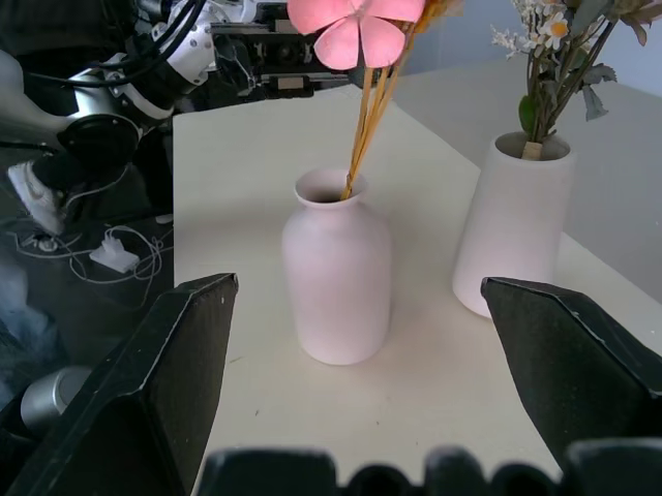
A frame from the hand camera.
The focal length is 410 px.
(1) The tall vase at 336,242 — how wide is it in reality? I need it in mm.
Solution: 70
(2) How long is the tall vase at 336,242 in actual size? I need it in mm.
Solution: 140
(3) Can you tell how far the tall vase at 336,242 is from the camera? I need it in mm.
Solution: 247
